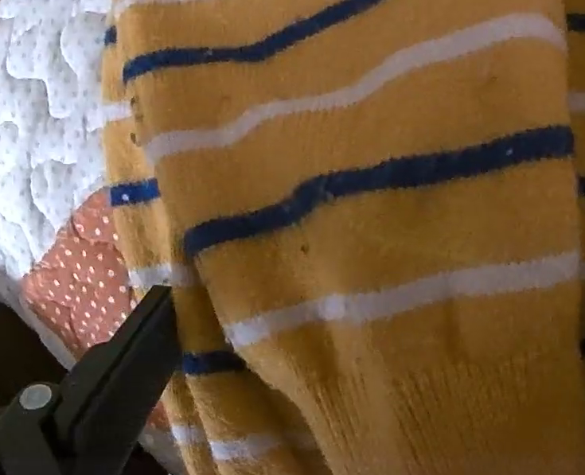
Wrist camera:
Input: What's the depth of the yellow sweater @ column 369, row 90 in this frame? No need to be exact. Spell it out.
Output: Nine centimetres.
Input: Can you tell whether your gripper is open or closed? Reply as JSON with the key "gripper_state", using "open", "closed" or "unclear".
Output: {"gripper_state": "unclear"}
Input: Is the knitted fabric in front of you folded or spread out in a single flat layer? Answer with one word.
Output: Folded
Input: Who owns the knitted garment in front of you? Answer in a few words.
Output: Can't tell from the photo.
Input: Camera-to-pixel column 384, row 212 range? No need to be exact. Spell it out.
Output: Eight centimetres.
